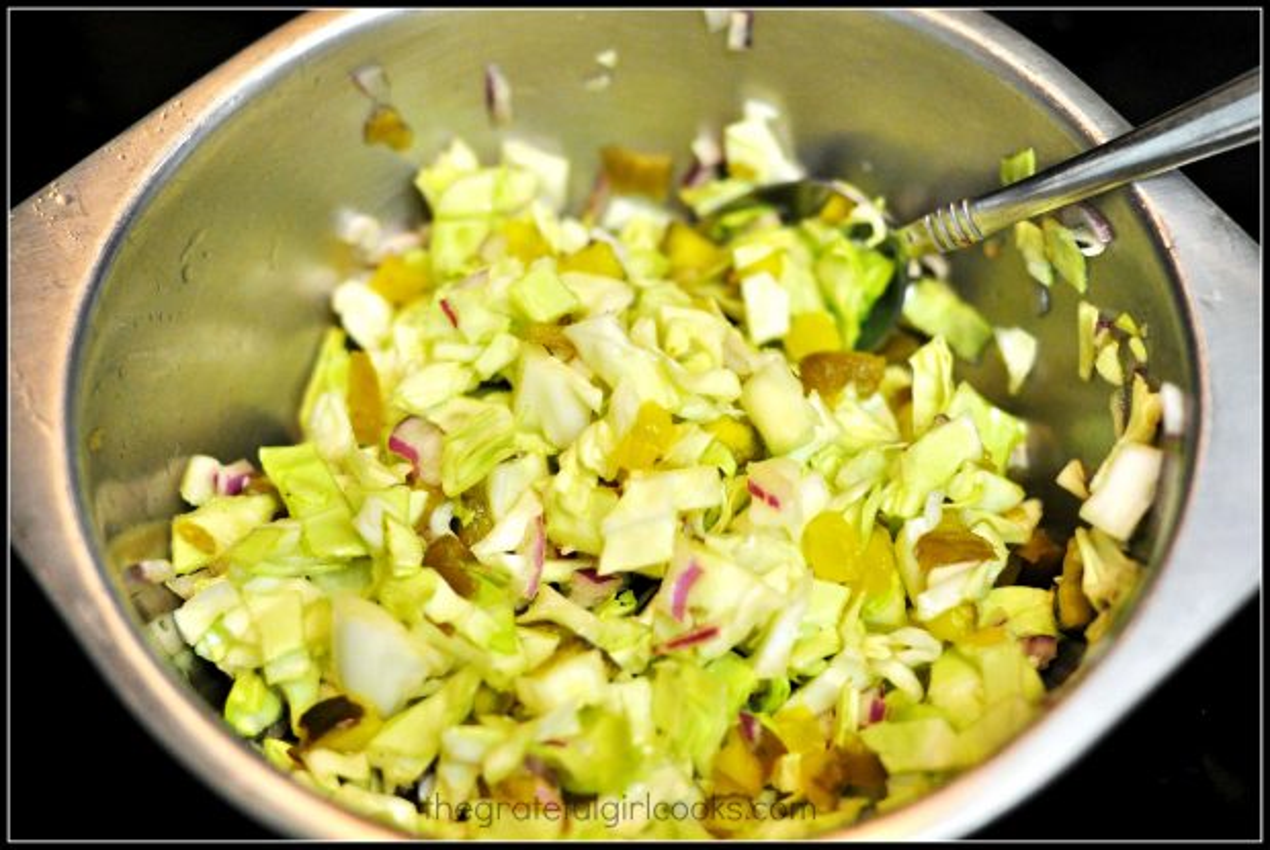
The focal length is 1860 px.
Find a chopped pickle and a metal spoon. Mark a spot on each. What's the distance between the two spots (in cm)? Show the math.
Chopped pickle: at (363, 398), depth ≈ 40.7 cm
Metal spoon: at (1043, 187), depth ≈ 36.1 cm
Gap across the image ≈ 14.5 cm
Depth gap = 40.7 - 36.1 = 4.6 cm
Total distance = √(gap across the image² + depth gap²) = √(14.5² + 4.6²) = 15.2 cm
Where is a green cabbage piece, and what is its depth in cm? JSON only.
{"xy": [422, 730], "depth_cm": 34.4}
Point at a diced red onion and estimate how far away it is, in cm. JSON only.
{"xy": [535, 558], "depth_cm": 36.4}
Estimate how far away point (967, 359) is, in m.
0.415
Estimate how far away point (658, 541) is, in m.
0.356
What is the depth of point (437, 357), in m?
0.396
